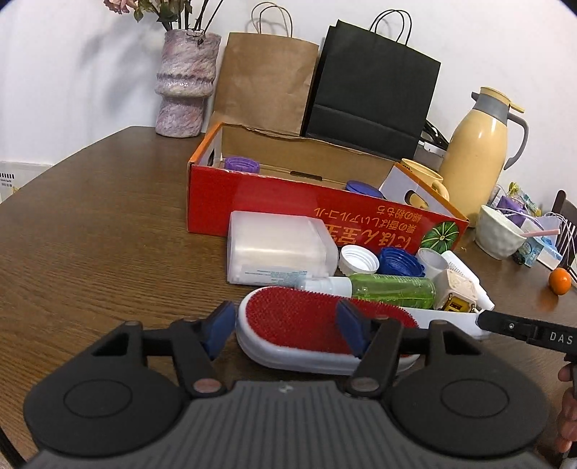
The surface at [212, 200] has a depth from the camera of 23.0 cm.
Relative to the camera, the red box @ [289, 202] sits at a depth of 24.1 cm.
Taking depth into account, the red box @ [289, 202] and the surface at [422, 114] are 46.0 cm apart.
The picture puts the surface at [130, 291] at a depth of 17.4 cm.
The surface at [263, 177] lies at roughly 22.4 cm from the camera.
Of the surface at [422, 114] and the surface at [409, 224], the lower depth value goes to the surface at [409, 224].
